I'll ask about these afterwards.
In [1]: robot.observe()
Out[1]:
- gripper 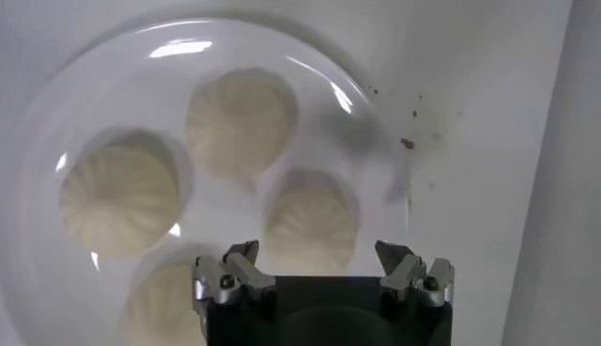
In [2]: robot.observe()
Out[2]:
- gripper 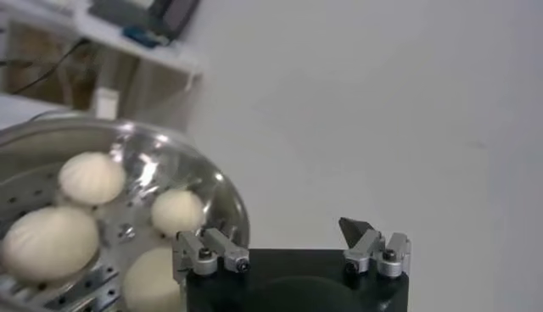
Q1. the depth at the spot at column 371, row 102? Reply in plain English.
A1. Roughly 47.0 centimeters.

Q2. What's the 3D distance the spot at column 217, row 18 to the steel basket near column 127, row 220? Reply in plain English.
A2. I'd say 85.2 centimeters.

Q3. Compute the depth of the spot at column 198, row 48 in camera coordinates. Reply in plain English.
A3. Looks like 103.7 centimeters.

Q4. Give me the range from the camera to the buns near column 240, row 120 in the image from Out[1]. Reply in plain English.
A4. It's roughly 26.0 centimeters from the lens.

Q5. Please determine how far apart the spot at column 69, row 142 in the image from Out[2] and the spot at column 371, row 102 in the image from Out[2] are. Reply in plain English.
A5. It comes to 46.2 centimeters.

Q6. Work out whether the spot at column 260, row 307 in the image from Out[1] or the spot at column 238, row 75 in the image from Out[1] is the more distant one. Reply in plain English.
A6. The spot at column 238, row 75 in the image from Out[1] is further away.

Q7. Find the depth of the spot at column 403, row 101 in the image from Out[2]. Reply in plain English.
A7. Looks like 42.7 centimeters.

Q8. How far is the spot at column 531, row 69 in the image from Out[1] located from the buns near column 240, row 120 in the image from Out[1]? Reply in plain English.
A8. Looks like 30.6 centimeters.

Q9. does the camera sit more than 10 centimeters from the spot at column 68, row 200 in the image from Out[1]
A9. yes

